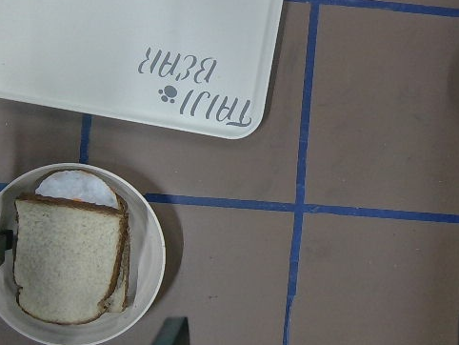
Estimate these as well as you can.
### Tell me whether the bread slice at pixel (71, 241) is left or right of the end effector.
left

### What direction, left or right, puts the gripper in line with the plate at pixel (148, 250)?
left

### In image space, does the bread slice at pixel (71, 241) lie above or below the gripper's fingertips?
above

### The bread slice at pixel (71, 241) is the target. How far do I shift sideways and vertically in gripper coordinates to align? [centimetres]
23.7 cm to the left / 5.5 cm down

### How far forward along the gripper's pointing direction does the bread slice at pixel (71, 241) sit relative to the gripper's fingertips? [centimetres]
29.3 cm

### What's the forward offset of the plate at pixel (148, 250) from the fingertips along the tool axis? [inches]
13.1 in

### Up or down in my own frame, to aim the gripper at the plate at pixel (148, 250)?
down

